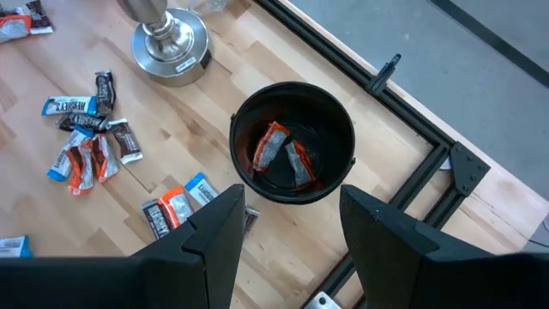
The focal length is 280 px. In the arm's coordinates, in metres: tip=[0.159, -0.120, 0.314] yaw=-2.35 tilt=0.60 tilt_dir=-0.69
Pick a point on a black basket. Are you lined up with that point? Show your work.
Black basket: pixel (296, 141)
Going straight down, the gripper lands at: (294, 215)
Error right in the picture ≈ 0.005 m
Error up in the picture ≈ 0.113 m
Picture right, in the arm's axes = (cos(yaw), sin(yaw)) = (cos(-2.35), sin(-2.35)) = (-0.703, -0.711)
Picture up, in the arm's axes = (-sin(yaw), cos(yaw)) = (0.711, -0.703)
Move = error right × picture right + error up × picture up = 0.005 × (-0.703, -0.711) + 0.113 × (0.711, -0.703) = (0.077, -0.083) m
New position = tip + move = (0.159, -0.120) + (0.077, -0.083) = (0.236, -0.203) m
Distance to move = √(0.077² + (-0.083)²) = 0.113 m
Lined up (within 0.02 m)? 0.113 ≥ 0.02, so no
